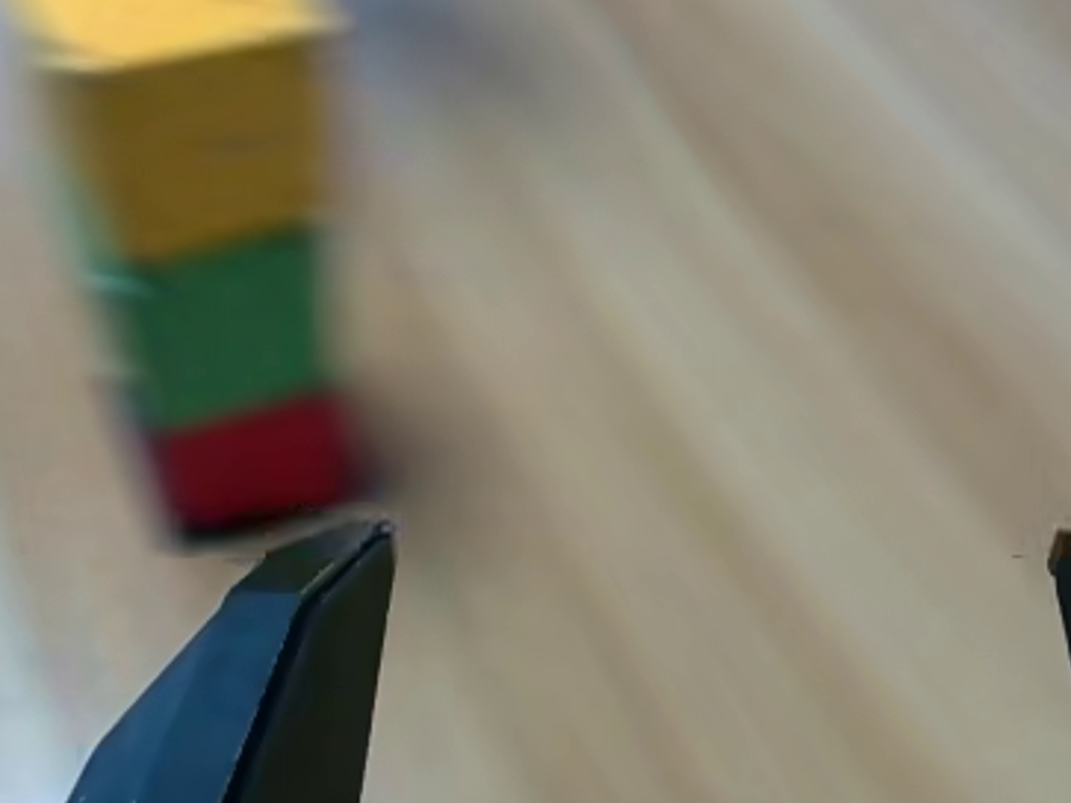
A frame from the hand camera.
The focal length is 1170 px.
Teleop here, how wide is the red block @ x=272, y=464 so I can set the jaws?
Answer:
3.9 cm.
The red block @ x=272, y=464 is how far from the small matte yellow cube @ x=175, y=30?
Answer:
9.5 cm.
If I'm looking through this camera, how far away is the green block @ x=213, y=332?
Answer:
21.0 cm.
